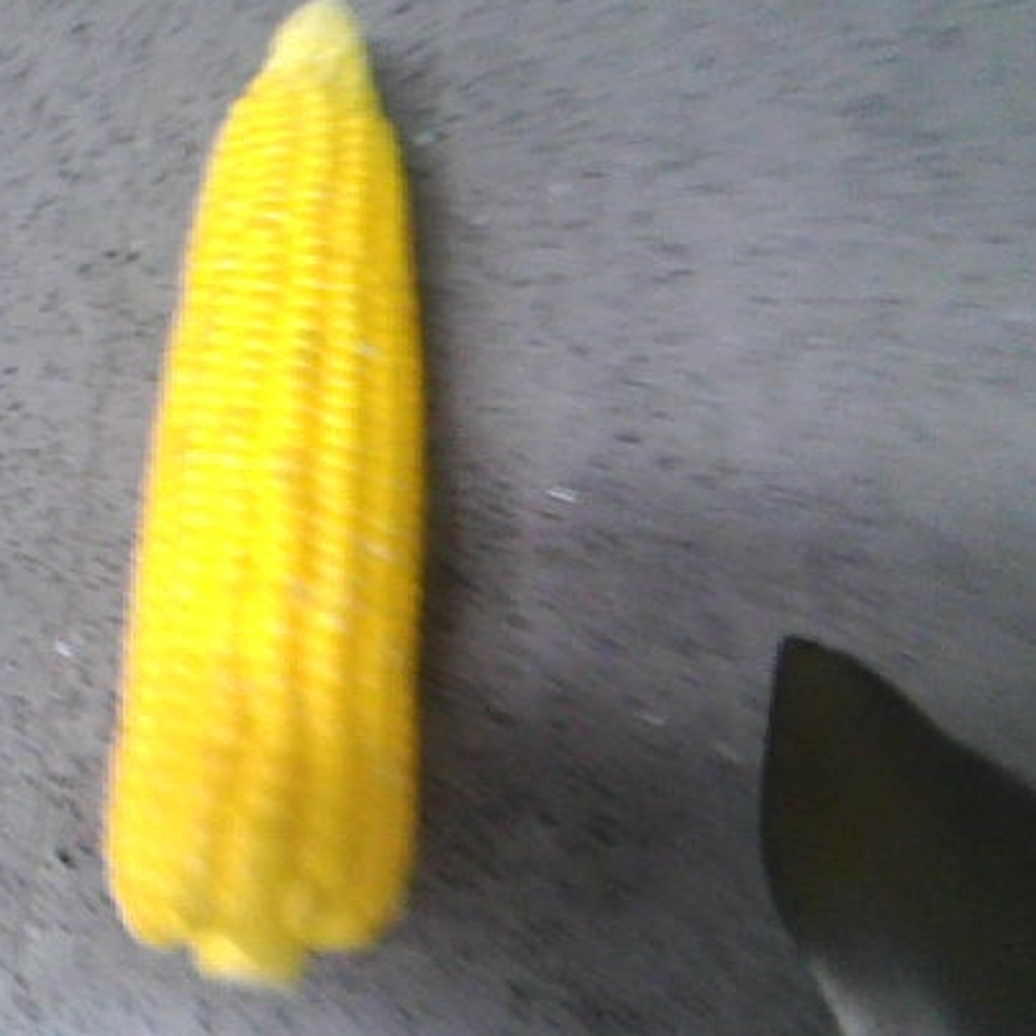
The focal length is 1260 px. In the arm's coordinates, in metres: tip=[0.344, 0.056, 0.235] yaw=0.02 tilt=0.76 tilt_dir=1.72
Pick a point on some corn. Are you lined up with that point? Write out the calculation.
Corn: at (262, 757)
Going straight down, the gripper lands at: (453, 873)
Offset right in the picture ≈ -0.024 m
Offset up in the picture ≈ 0.013 m
Picture right, in the arm's axes = (cos(yaw), sin(yaw)) = (cos(0.02), sin(0.02)) = (1.000, 0.020)
Picture up, in the arm's axes = (-sin(yaw), cos(yaw)) = (-0.020, 1.000)
Move = offset right · picture right + offset up · picture up = -0.024 · (1.000, 0.020) + 0.013 · (-0.020, 1.000) = (-0.024, 0.013) m
Target = tip + move = (0.344, 0.056) + (-0.024, 0.013) = (0.320, 0.069) m
Distance to move = √((-0.024)² + 0.013²) = 0.027 m
Lined up (within 0.02 m)? 0.027 ≥ 0.02, so no
